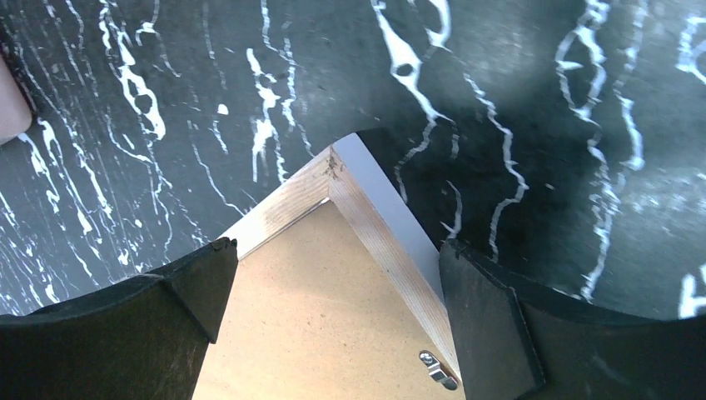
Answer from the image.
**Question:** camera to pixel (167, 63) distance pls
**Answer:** 18.6 cm

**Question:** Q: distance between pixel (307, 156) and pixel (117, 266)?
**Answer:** 23.7 cm

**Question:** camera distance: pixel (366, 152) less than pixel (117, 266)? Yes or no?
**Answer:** yes

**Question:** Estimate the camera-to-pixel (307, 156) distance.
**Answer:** 16.8 cm

